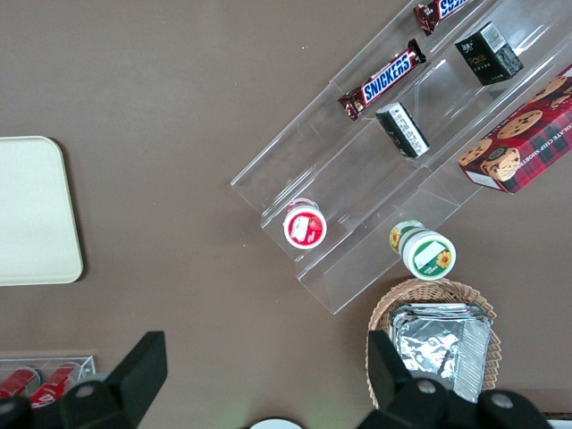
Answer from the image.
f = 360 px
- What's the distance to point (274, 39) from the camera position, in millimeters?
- 536 mm
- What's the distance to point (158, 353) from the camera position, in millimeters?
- 132 mm
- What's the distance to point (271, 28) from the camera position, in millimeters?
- 532 mm
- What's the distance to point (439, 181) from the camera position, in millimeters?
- 511 mm
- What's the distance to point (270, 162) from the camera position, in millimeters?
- 578 mm
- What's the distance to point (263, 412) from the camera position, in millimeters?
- 690 mm
